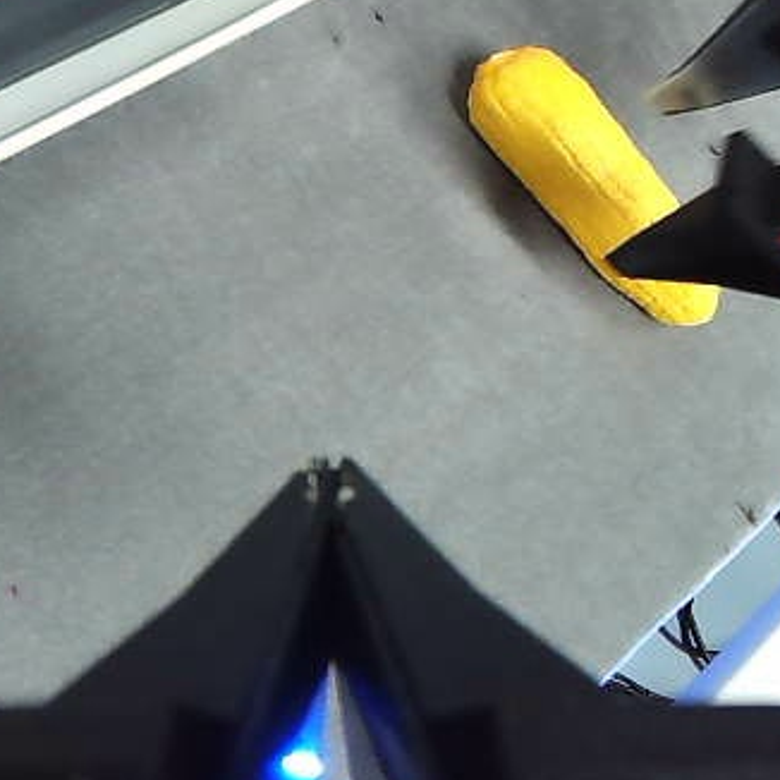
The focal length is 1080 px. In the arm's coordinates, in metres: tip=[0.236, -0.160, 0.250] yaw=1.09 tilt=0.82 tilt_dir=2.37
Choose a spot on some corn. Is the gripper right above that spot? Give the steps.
Corn: pixel (587, 180)
Going straight down, the gripper lands at: (109, 683)
Gap right in the image ≈ 0.166 m
Gap up in the image ≈ 0.183 m
Image right, in the arm's axes = (cos(yaw), sin(yaw)) = (cos(1.09), sin(1.09)) = (0.462, 0.887)
Image up, in the arm's axes = (-sin(yaw), cos(yaw)) = (-0.887, 0.462)
Move = gap right * image right + gap up * image up = 0.166 * (0.462, 0.887) + 0.183 * (-0.887, 0.462) = (-0.086, 0.232) m
Target = tip + move = (0.236, -0.160) + (-0.086, 0.232) = (0.150, 0.072) m
Length of the move = sqrt((-0.086)^2 + 0.232^2) = 0.247 m
Lined up (within 0.02 m)? 0.247 >= 0.02, so no
